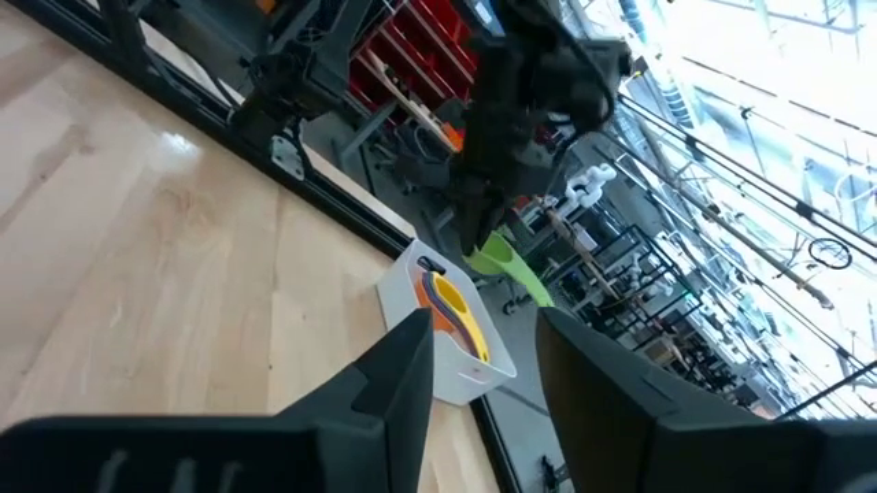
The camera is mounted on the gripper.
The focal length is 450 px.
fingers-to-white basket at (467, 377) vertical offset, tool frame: 25.1cm down
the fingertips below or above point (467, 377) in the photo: above
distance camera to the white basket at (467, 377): 49.4cm
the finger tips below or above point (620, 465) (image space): above
